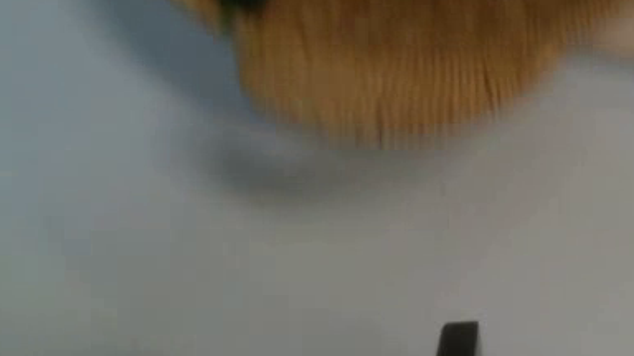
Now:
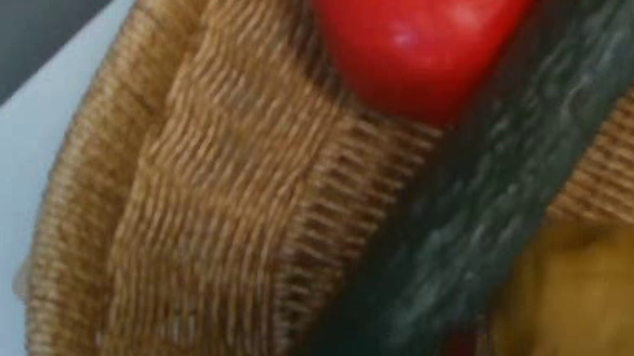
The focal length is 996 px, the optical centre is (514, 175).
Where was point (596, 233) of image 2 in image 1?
out of view
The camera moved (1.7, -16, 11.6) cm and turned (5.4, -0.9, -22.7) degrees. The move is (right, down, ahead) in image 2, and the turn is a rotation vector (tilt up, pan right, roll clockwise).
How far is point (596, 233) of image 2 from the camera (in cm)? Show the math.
Match in image 1: out of view, so can't triangulate
Depth ~ 28.7 cm
